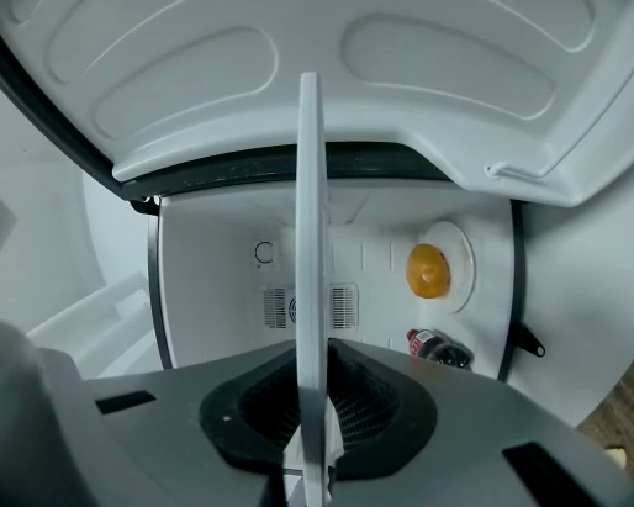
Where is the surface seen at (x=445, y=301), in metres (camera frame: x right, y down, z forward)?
(0.224, 0.085, 0.279)

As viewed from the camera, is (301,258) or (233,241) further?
(233,241)

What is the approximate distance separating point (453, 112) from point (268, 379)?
195mm

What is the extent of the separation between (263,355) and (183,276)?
0.195m

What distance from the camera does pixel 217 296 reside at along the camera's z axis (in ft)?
0.842

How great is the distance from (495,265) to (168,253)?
421 millimetres

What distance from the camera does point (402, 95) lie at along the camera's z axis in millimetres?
93

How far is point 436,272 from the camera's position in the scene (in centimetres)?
27.1

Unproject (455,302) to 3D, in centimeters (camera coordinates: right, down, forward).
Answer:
(22.9, 8.3, 25.9)

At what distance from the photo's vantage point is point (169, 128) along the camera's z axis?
0.361ft

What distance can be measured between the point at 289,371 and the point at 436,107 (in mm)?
186

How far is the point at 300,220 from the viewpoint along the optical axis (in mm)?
76

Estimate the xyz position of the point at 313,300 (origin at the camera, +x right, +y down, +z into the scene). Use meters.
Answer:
(-0.001, 0.019, 0.074)

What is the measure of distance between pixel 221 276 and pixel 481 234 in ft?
1.282

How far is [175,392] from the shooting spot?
4.6 centimetres

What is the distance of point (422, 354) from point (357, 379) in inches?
10.40

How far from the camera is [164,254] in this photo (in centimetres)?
18.7

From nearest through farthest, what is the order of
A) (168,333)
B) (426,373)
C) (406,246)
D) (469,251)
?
(426,373), (168,333), (469,251), (406,246)

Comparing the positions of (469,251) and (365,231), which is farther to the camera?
(365,231)

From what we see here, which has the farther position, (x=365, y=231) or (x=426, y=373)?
(x=365, y=231)

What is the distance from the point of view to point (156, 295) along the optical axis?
0.182 metres

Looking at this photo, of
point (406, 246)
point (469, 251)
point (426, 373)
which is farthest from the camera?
point (406, 246)

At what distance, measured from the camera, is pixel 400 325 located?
0.325 meters
